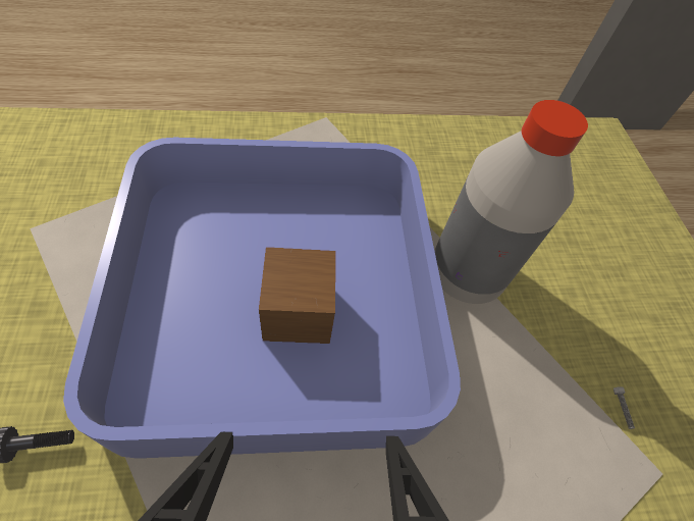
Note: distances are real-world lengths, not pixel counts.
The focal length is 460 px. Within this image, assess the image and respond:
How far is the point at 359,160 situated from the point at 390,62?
183.6cm

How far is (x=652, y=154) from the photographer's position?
1.851m

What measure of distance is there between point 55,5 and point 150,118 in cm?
217.3

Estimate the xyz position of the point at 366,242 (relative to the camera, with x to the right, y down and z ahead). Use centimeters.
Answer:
(1.6, -1.5, 36.8)

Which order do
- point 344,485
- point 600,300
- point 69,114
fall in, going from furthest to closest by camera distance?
point 69,114 → point 600,300 → point 344,485

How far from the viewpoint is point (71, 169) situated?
0.384m

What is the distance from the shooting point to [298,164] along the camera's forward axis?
376 millimetres

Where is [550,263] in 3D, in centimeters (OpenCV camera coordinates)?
(16.8, 0.2, 38.0)

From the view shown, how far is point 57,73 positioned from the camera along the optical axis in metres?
1.764

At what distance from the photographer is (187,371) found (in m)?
0.296

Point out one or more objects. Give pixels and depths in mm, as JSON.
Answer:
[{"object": "bolt", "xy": [12, 443], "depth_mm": 254}, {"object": "cube", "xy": [298, 295], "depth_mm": 283}, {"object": "bottle", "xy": [510, 204], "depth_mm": 264}, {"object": "tray", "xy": [205, 293], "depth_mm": 328}]

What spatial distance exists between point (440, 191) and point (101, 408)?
310 millimetres

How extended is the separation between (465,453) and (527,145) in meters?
0.189

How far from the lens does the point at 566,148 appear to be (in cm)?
24.2

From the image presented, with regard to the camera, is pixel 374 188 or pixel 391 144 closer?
pixel 374 188

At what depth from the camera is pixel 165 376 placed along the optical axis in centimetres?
29.2

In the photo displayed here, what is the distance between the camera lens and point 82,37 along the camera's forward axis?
1.907 m

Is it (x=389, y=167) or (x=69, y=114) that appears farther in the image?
(x=69, y=114)
